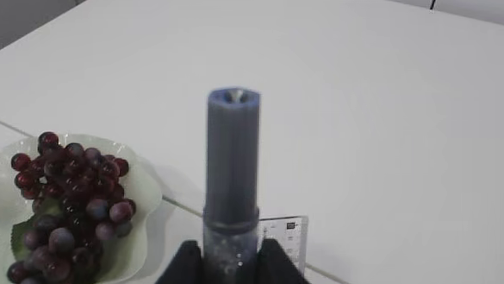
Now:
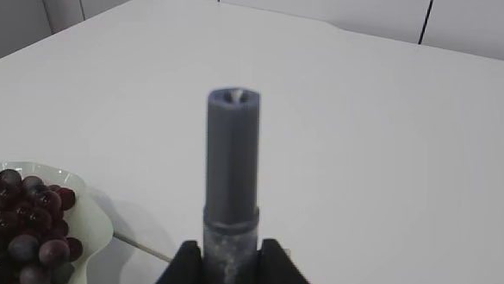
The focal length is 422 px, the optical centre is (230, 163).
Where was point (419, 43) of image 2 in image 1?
[431, 8]
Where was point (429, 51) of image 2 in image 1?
[439, 17]
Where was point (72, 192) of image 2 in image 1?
[126, 161]
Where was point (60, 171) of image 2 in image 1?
[114, 143]
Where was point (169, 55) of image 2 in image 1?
[192, 24]
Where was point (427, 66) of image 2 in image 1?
[437, 33]
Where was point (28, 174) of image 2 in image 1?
[88, 146]
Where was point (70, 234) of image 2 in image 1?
[125, 196]
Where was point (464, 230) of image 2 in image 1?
[455, 191]
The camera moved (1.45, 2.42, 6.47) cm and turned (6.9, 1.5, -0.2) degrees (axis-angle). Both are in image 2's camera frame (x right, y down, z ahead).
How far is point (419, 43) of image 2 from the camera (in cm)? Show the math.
In image 1: (431, 8)
Lens distortion: small
Corrected for the turn = (431, 8) rotated by (-6.9, -1.5, 0.2) degrees = (411, 66)
Disparity in y = 66 − 43 = 23 px
Pixels from centre = 66 − 163 = -97 px
Depth = (focal length × move down − pixels from centre × move ahead) / disparity = (422 × 2.42 − (-97) × 6.47) / 23 = (1021.24 − (-627.59)) / 23 = 1648.83 / 23 = 71.7 cm
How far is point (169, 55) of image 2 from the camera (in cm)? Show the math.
In image 1: (192, 24)
Lens distortion: small
Corrected for the turn = (192, 24) rotated by (-6.9, -1.5, 0.2) degrees = (183, 78)
Disparity in y = 78 − 55 = 23 px
Pixels from centre = 78 − 163 = -85 px
Depth = (focal length × move down − pixels from centre × move ahead) / disparity = (422 × 2.42 − (-85) × 6.47) / 23 = (1021.24 − (-549.95)) / 23 = 1571.19 / 23 = 68.3 cm
